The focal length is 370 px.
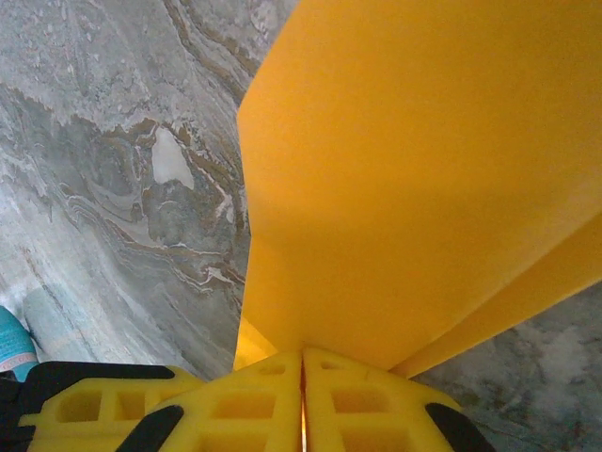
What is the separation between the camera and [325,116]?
72mm

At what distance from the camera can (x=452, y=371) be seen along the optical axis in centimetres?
6.9

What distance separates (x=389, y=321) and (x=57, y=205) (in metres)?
0.184

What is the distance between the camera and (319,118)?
7.3 centimetres

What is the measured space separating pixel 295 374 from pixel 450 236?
0.134 ft

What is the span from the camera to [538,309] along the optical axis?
0.186 feet

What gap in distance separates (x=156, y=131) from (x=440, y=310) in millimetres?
93

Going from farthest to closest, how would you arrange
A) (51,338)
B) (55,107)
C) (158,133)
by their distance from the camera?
(51,338) → (55,107) → (158,133)

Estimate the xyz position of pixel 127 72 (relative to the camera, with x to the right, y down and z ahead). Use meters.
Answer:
(-0.054, -0.047, 0.112)

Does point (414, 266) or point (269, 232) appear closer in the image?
point (414, 266)

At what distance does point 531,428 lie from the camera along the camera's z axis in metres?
0.062

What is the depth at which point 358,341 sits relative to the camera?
8.2 centimetres

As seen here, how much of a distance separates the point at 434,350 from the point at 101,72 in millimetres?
131

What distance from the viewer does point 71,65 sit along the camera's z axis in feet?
0.441

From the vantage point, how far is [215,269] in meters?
0.110

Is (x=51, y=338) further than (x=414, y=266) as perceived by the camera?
Yes

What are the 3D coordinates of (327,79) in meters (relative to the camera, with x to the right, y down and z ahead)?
(0.005, -0.028, 0.070)
